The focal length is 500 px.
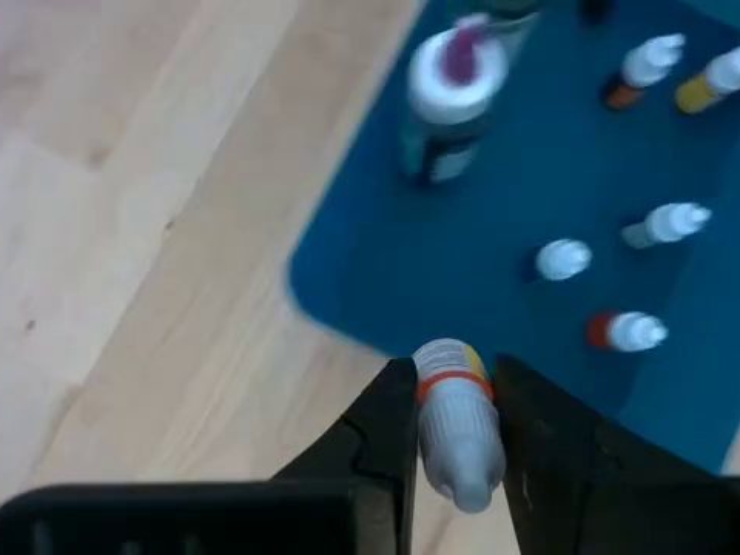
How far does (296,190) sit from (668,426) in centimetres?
21.1

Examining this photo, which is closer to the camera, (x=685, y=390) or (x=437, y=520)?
(x=685, y=390)

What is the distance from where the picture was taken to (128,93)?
264 millimetres

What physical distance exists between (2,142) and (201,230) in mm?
108

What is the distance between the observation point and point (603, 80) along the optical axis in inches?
10.48

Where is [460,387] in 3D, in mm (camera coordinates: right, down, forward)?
(17, 21, 95)

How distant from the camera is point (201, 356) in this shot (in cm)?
25.2

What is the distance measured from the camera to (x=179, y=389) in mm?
250

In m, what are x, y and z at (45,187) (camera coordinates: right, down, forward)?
(-0.162, -0.045, 0.259)

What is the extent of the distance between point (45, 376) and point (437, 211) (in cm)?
20.9

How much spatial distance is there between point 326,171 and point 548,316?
13.8 centimetres

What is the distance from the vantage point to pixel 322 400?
0.821 feet

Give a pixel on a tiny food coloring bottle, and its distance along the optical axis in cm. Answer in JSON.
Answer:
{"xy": [454, 417], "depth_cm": 8.9}

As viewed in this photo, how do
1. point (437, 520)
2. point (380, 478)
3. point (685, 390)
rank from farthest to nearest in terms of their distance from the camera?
point (437, 520), point (685, 390), point (380, 478)

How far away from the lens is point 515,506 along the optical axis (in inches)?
3.22

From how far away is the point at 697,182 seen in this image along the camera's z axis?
261mm

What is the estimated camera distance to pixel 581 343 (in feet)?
0.830
